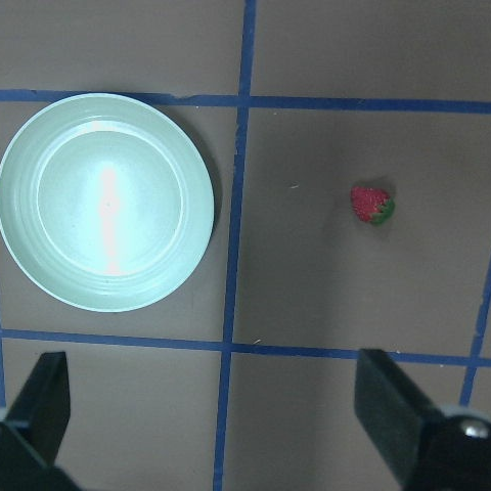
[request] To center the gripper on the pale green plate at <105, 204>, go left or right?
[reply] left
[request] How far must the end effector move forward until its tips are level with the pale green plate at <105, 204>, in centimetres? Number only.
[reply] 29.3
